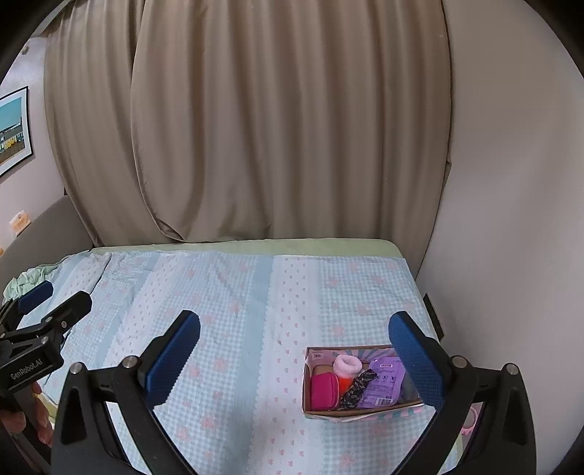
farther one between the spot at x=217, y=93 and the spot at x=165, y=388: The spot at x=217, y=93.
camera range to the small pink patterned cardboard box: 359mm.
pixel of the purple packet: x=383, y=382
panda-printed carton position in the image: No panda-printed carton in this image.
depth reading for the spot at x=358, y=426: 395mm.
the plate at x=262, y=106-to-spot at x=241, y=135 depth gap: Plate not visible.
